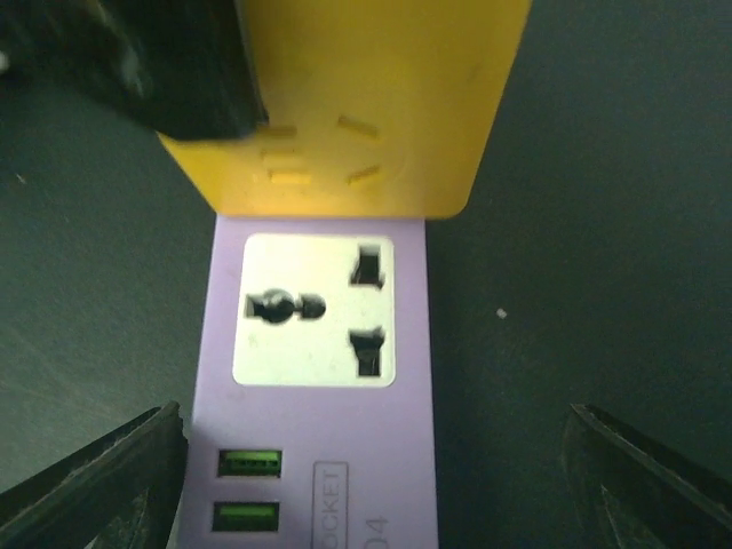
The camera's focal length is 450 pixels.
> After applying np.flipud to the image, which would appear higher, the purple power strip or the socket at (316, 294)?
the purple power strip
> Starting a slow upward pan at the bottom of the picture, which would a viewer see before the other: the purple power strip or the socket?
the purple power strip
